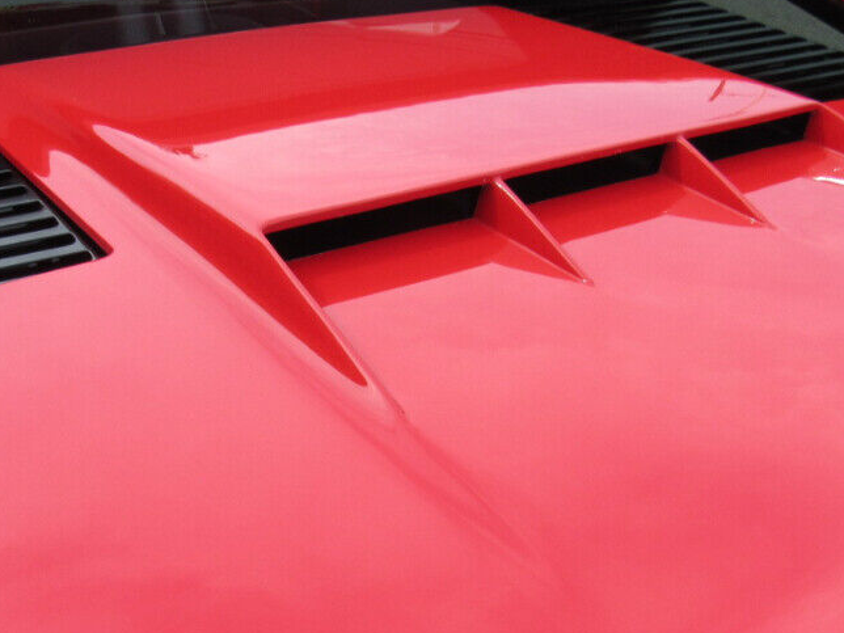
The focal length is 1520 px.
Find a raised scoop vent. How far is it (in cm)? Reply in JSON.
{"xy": [545, 188], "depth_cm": 139.3}
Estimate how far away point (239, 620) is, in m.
0.97
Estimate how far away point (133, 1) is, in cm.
171.2
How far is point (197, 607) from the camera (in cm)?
97.3
